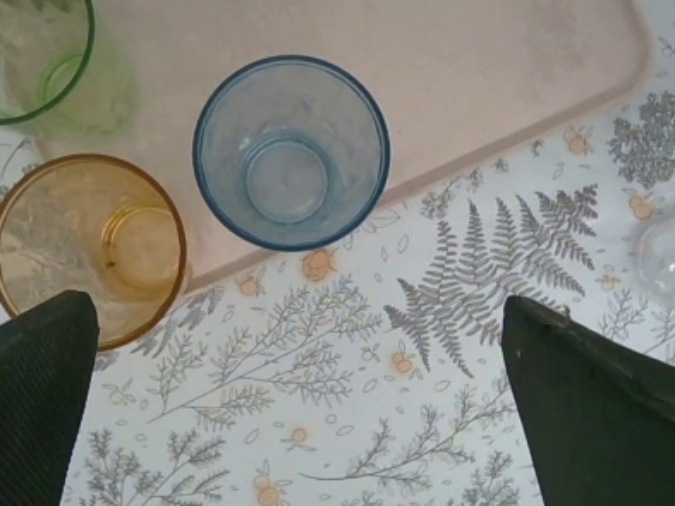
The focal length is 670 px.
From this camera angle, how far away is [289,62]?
0.927ft

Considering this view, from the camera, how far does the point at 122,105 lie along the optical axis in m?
0.36

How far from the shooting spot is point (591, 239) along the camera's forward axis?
0.44 m

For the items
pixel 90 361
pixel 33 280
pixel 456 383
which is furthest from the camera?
pixel 456 383

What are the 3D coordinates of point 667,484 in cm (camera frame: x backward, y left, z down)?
(-8.5, -4.0, 2.8)

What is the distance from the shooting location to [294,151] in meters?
0.42

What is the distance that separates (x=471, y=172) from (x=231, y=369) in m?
0.20

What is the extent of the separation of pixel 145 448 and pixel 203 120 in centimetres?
23.4

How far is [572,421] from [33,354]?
0.297 feet

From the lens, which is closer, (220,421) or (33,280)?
(33,280)

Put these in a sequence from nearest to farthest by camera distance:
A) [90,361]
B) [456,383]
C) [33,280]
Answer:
[90,361] < [33,280] < [456,383]

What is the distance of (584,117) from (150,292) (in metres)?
0.30

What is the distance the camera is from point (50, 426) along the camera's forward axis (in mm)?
120

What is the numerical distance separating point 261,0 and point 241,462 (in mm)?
292

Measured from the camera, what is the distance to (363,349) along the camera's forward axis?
429 mm

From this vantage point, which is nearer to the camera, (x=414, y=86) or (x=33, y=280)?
(x=33, y=280)

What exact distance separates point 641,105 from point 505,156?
9.6 cm

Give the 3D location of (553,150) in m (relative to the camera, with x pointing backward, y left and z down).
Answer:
(-0.439, -0.138, -0.066)

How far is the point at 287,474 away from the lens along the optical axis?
42.6 centimetres

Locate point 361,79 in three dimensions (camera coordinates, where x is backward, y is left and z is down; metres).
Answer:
(-0.424, -0.015, -0.110)

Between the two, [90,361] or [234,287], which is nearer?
[90,361]

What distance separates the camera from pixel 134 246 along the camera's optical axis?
408 mm

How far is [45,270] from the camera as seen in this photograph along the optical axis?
317 millimetres
